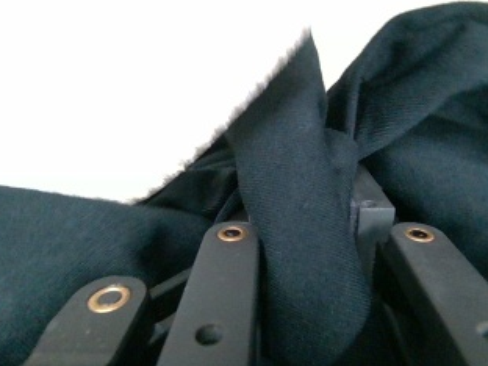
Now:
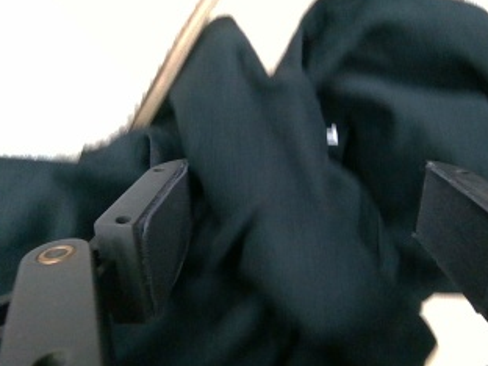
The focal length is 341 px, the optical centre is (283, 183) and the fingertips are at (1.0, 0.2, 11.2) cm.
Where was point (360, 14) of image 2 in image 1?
[464, 36]
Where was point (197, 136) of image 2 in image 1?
[267, 191]
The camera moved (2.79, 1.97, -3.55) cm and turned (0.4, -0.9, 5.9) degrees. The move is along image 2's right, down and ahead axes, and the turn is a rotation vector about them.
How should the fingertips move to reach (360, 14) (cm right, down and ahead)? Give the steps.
Same point in image 1: (464, 36)
Lens distortion: small
Without the rotation = (464, 36) rotated by (-0.4, 0.9, -5.9) degrees = (454, 19)
Parallax in x = 454 - 360 = 94 px
Pixels from centre = 454 - 283 = 171 px
Depth = (focal length * move right - pixels from centre * move ahead) / parallax = (341 * 2.79 - 171 * (-3.55)) / 94 = (951.39 - (-607.05)) / 94 = 1558.44 / 94 = 16.6 cm
Right of the camera = (x - centre x) * depth / focal length = (360 - 283) * 16.6 / 341 = 3.7 cm
Down from the camera = (y - centre y) * depth / focal length = (14 - 183) * 16.6 / 341 = -8.2 cm
From the fingertips = (right, down, depth) - fingertips = (3.7, -8.2, 16.6) - (1.0, 0.2, 11.2) = (2.7, -8.4, 5.4) cm
Is that point where the fingertips would close? no
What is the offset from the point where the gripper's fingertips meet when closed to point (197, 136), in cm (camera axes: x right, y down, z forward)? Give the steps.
Same point in image 1: (267, 191)
Lens distortion: small
Without the rotation = (267, 191) rotated by (-0.4, 0.9, -5.9) degrees = (273, 195)
Parallax in x = 273 - 197 = 76 px
Pixels from centre = 273 - 283 = -10 px
Depth = (focal length * move right - pixels from centre * move ahead) / parallax = (341 * 2.79 - (-10) * (-3.55)) / 76 = (951.39 - 35.5) / 76 = 915.89 / 76 = 12.1 cm
Right of the camera = (x - centre x) * depth / focal length = (197 - 283) * 12.1 / 341 = -3.1 cm
Down from the camera = (y - centre y) * depth / focal length = (136 - 183) * 12.1 / 341 = -1.7 cm
From the fingertips = (right, down, depth) - fingertips = (-3.1, -1.7, 12.1) - (1.0, 0.2, 11.2) = (-4.1, -1.9, 0.9) cm
Is that point where the fingertips would close? maybe
